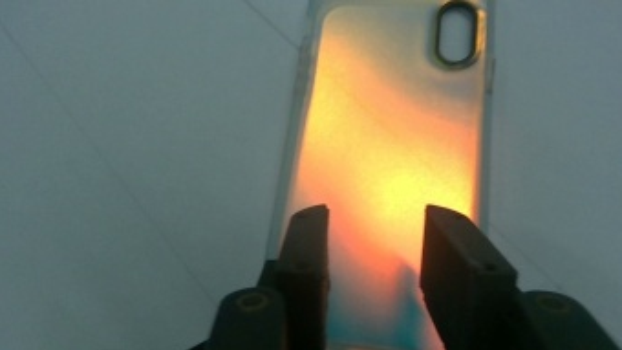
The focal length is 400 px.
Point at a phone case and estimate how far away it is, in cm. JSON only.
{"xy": [385, 158], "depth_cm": 15.2}
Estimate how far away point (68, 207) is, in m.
0.162
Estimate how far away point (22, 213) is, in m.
0.164
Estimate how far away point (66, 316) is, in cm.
15.0
